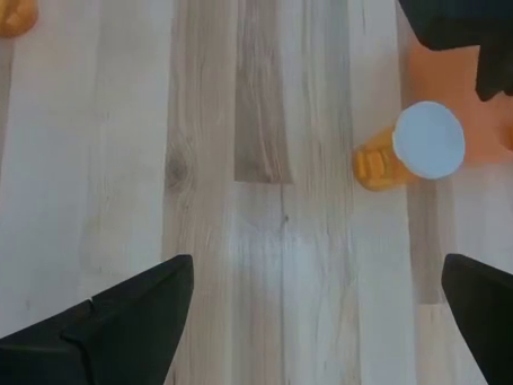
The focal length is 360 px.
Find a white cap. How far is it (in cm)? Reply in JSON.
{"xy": [430, 140], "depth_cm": 21.0}
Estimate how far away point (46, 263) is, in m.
0.203
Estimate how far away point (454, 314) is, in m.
0.099
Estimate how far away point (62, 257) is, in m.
0.205
